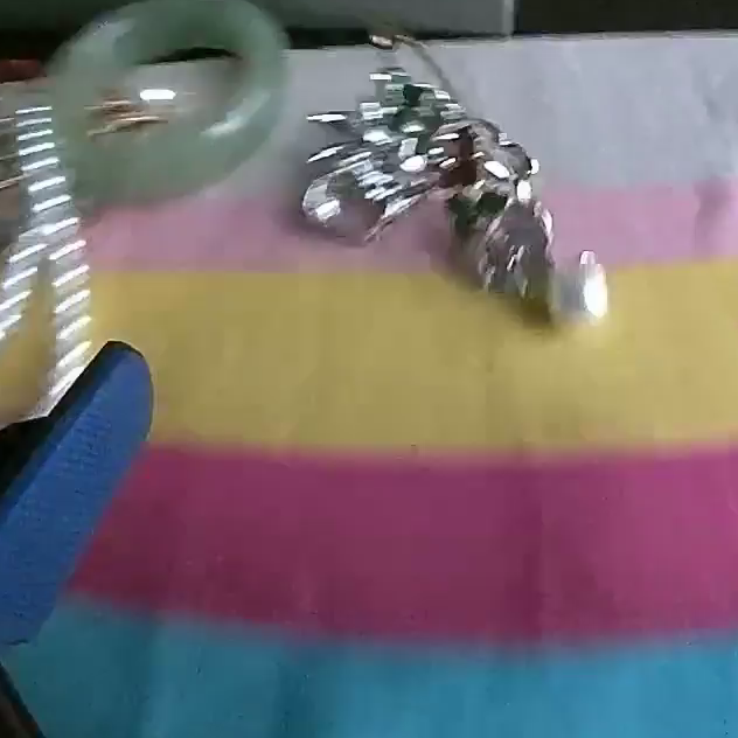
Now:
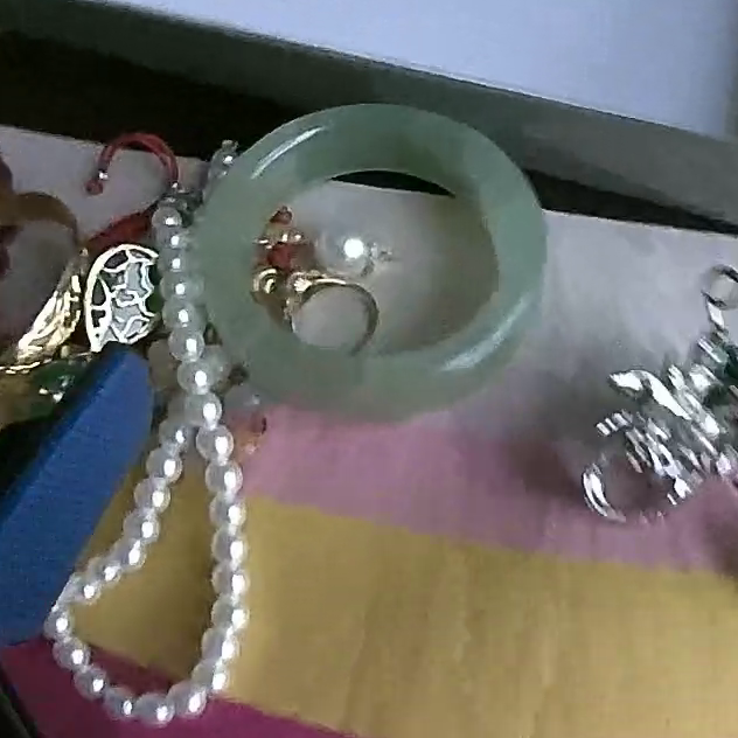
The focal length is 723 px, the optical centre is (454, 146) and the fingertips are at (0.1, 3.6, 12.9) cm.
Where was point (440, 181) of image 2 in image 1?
[222, 44]
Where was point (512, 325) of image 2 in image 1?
[261, 108]
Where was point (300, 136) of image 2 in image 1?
[116, 28]
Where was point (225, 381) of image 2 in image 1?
[70, 195]
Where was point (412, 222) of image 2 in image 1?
[202, 72]
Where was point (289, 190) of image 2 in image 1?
[115, 70]
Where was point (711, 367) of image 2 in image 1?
[392, 96]
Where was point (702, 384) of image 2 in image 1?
[390, 112]
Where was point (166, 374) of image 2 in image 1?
[28, 204]
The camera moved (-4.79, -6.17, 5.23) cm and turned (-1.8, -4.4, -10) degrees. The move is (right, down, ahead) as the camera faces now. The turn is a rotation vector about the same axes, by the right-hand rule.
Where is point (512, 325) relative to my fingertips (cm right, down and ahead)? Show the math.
In image 1: (261, 108)
Lens distortion: small
Corrected for the turn = (261, 108) rotated by (1.8, 4.4, 10) degrees = (330, 58)
Shift in y = 58 - 325 = -267 px
Pixels from centre = 58 - 146 = -88 px
Depth = (focal length * move down - pixels from centre * move ahead) / shift = (723 * (-6.17) - (-88) * 5.23) / (-267) = (-4460.91 - (-460.24)) / (-267) = -4000.67 / (-267) = 15.0 cm
Right of the camera = (x - centre x) * depth / focal length = (512 - 454) * 15.0 / 723 = 1.2 cm
Down from the camera = (y - centre y) * depth / focal length = (325 - 146) * 15.0 / 723 = 3.7 cm
Offset = (right, down, depth) - fingertips = (1.2, 3.7, 15.0) - (0.1, 3.6, 12.9) = (1.1, 0.1, 2.1) cm
Would closing now pinch that exact spot? no
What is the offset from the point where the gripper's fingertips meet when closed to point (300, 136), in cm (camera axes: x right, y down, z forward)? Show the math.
In image 1: (116, 28)
Lens distortion: too large to triangulate
Depth by eye ~ 17.2 cm
Right of the camera = (x - centre x) * depth / focal length = (300 - 454) * 17.2 / 723 = -3.7 cm
Down from the camera = (y - centre y) * depth / focal length = (136 - 146) * 17.2 / 723 = -0.2 cm
Offset = (right, down, depth) - fingertips = (-3.7, -0.2, 17.2) - (0.1, 3.6, 12.9) = (-3.8, -3.8, 4.3) cm
Would closing now pinch that exact spot? no
